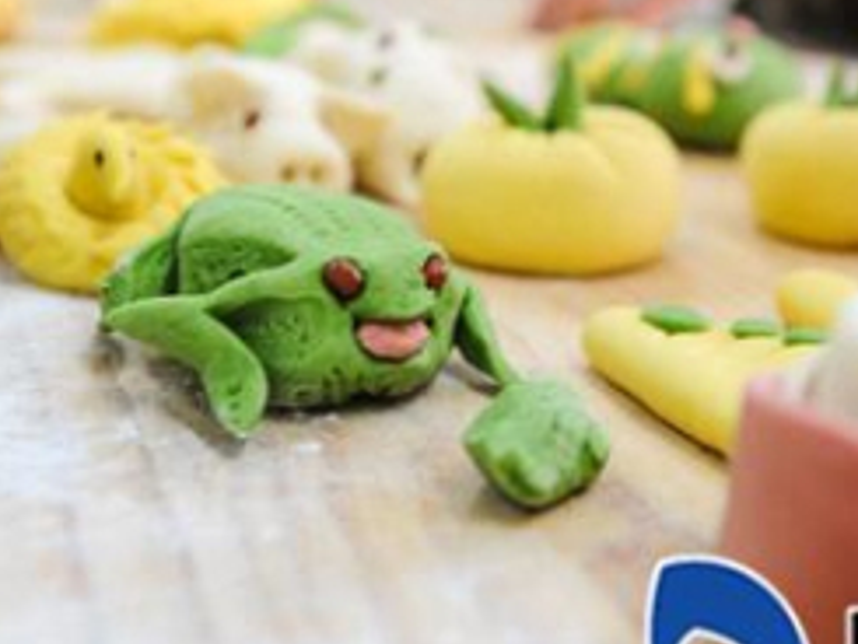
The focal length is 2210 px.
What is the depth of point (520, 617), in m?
0.438
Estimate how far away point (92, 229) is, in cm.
58.0
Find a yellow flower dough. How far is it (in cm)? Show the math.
Position in the image: (555, 187)
Endpoints: (421, 190), (681, 183)
Size in pixels = √((681 - 421)² + (190 - 183)²) = 260 px
Actual size ≈ 7.1 cm
Distance from the camera = focal length · actual size / size in pixels = 2210 · 7.1 / 260 = 60.4 cm
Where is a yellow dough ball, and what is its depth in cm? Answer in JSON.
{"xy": [89, 197], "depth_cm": 57.8}
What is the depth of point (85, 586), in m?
0.439
